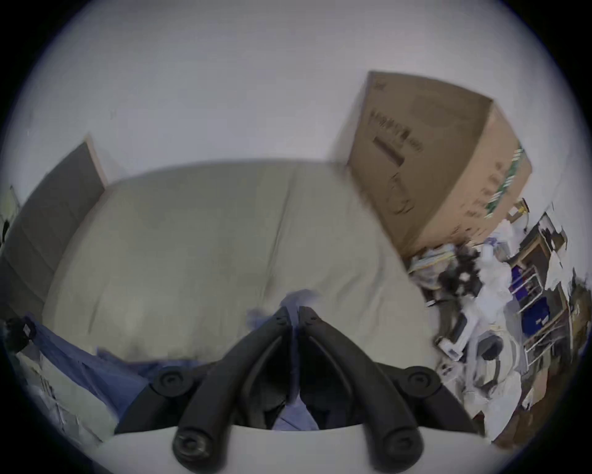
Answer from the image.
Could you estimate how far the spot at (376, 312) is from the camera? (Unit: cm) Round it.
The spot at (376, 312) sits about 36 cm away.

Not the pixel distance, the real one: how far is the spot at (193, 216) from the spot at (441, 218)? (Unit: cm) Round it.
They're about 72 cm apart.

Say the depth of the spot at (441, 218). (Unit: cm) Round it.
34 cm or so.

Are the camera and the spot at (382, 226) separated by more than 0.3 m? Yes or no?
yes

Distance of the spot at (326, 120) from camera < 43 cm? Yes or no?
no

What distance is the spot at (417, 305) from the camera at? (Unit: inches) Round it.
I'd estimate 14 in.

